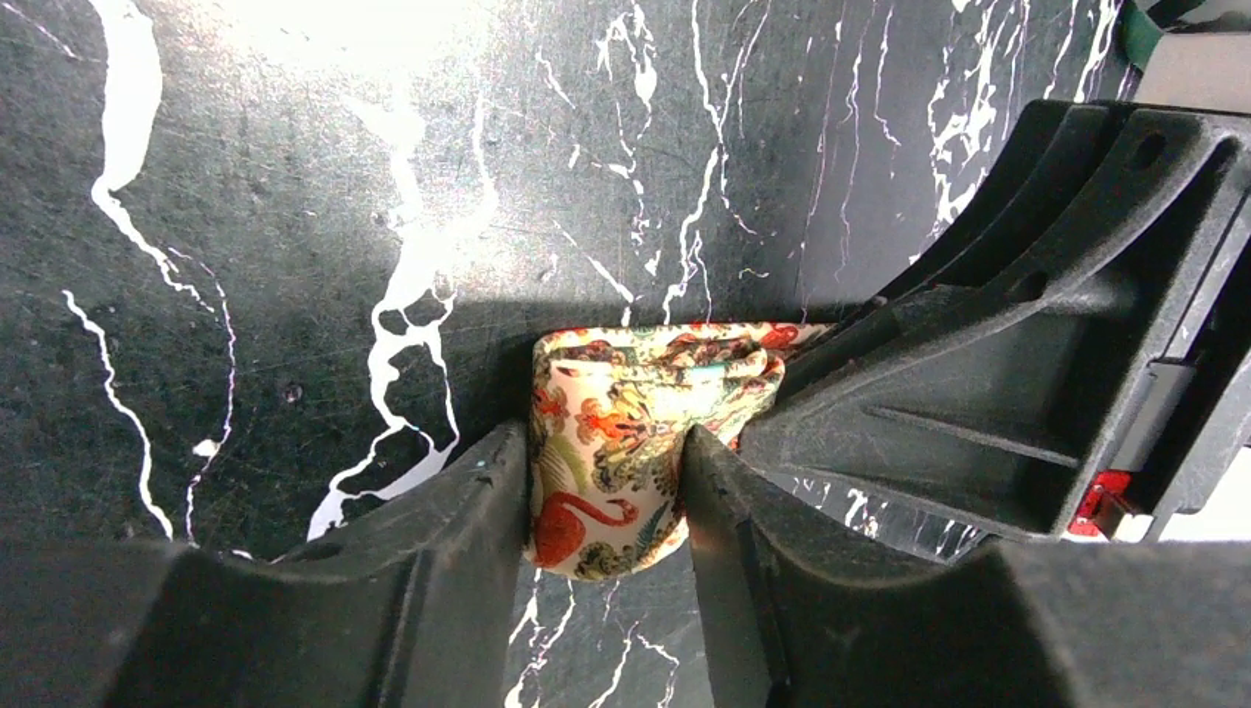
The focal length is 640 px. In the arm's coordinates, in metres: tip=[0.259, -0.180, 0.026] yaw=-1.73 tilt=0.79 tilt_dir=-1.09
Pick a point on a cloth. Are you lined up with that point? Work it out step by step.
Cloth: at (632, 384)
Where the gripper would land if lowered vertically: (570, 413)
Offset right in the picture ~ -0.006 m, ignoring height (the point only appears right of the landing spot because of the viewpoint)
Offset up in the picture ~ 0.022 m
Picture right, in the arm's axes = (cos(yaw), sin(yaw)) = (cos(-1.73), sin(-1.73)) = (-0.159, -0.987)
Picture up, in the arm's axes = (-sin(yaw), cos(yaw)) = (0.987, -0.159)
Move = offset right * picture right + offset up * picture up = -0.006 * (-0.159, -0.987) + 0.022 * (0.987, -0.159) = (0.023, 0.002) m
Target = tip + move = (0.259, -0.180) + (0.023, 0.002) = (0.282, -0.178) m
Length of the move = sqrt(0.023**2 + 0.002**2) = 0.023 m
Lined up (within 0.02 m)? 0.023 >= 0.02, so no
